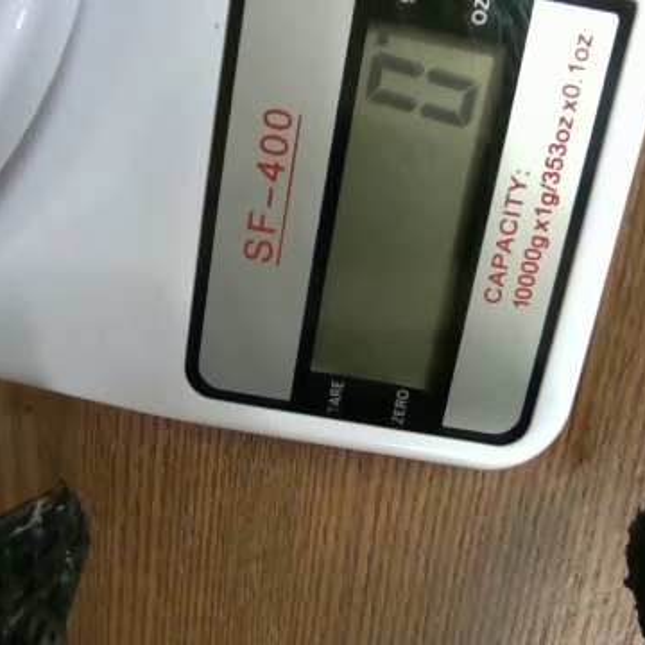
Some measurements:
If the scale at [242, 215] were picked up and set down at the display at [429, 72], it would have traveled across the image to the right.
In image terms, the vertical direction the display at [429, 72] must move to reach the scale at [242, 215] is down.
